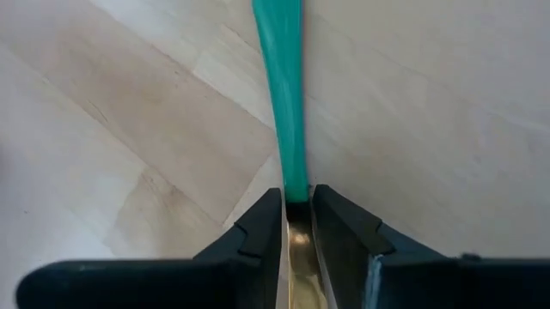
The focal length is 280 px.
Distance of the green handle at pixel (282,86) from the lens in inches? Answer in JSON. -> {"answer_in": 3.6}
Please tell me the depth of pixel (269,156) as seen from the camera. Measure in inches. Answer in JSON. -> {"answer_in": 3.8}
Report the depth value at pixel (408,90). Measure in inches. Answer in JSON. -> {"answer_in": 3.4}
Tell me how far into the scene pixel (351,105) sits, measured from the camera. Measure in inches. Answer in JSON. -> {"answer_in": 3.5}
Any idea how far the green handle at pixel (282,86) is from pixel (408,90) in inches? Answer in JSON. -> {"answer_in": 1.6}
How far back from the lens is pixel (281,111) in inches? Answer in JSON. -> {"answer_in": 3.6}
